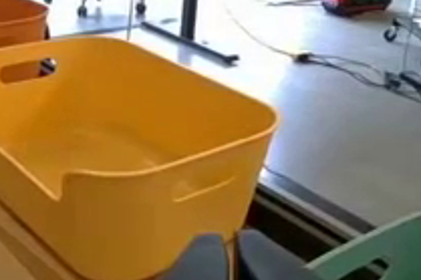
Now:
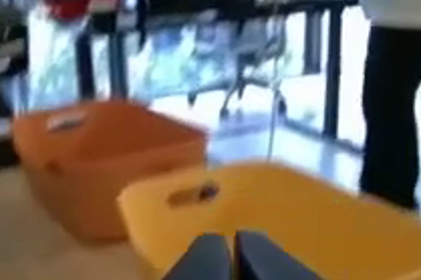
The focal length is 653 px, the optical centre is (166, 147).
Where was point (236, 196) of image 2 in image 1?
[75, 72]
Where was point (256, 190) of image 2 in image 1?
[97, 66]
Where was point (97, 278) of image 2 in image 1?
out of view
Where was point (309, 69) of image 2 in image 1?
out of view
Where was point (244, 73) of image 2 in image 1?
out of view
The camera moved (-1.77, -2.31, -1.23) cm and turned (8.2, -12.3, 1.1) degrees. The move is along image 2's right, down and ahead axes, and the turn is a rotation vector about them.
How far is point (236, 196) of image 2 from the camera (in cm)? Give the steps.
In image 1: (75, 72)
Lens distortion: small
Without the rotation = (75, 72) rotated by (-8.2, 12.3, -1.1) degrees = (216, 167)
Disparity in y = 167 - 196 = -29 px
Pixels from centre = 167 - 147 = 20 px
Depth = (focal length * move down - pixels from centre * move ahead) / disparity = (653 * (-2.31) - 20 * (-1.23)) / (-29) = (-1508.43 - (-24.6)) / (-29) = -1483.83 / (-29) = 51.2 cm
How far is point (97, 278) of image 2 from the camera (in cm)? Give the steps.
In image 1: out of view, so can't triangulate
Depth: about 51.1 cm
